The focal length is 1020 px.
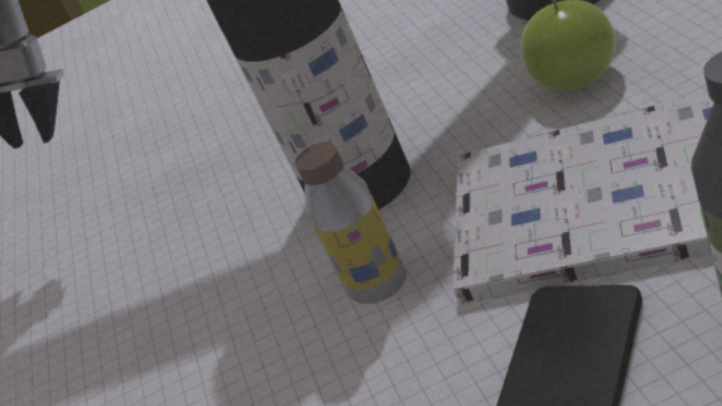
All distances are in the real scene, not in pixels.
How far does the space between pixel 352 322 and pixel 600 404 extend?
20.1 centimetres

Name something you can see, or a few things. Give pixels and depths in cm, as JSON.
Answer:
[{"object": "book", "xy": [579, 202], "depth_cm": 70.9}, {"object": "phone", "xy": [564, 382], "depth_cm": 59.8}, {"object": "bottle", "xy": [350, 226], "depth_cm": 68.7}]

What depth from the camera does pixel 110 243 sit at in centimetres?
92.9

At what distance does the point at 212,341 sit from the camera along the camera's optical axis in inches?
29.94

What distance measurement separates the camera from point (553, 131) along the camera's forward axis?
0.785 meters

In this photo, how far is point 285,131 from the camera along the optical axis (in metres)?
0.777

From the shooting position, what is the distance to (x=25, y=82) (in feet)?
2.838

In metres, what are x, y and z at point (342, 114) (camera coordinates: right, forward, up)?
(-0.014, 0.764, 0.066)

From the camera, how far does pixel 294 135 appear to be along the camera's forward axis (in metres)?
0.774

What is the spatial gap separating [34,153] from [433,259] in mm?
600

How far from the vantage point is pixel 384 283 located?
0.719 metres

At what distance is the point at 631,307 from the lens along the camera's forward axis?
24.62 inches

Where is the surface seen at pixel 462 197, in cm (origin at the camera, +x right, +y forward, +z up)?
(7.5, 76.2, 0.4)

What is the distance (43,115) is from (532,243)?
1.461ft
